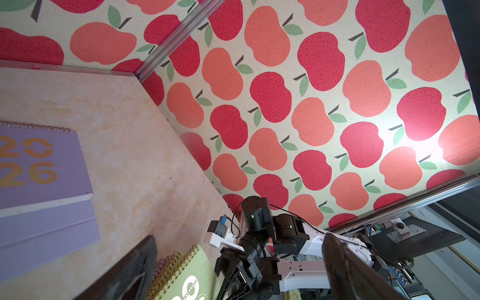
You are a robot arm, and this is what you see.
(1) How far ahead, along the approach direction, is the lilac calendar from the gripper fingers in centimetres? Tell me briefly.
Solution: Around 16.7 cm forward.
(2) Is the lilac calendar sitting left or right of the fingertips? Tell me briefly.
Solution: My answer: left.
